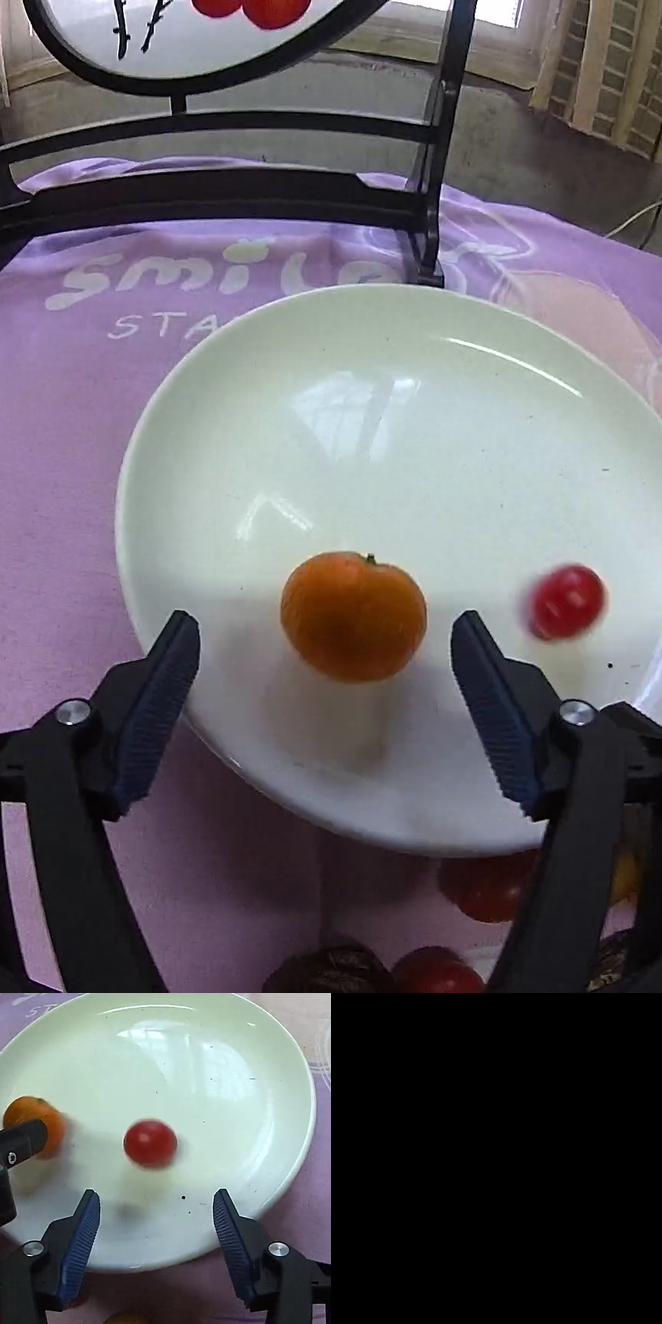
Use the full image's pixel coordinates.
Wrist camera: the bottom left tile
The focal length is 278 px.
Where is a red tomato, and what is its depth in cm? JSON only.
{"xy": [150, 1143], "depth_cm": 15.8}
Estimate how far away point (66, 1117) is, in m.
0.206
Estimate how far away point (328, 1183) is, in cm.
15.1
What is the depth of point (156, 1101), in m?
0.203
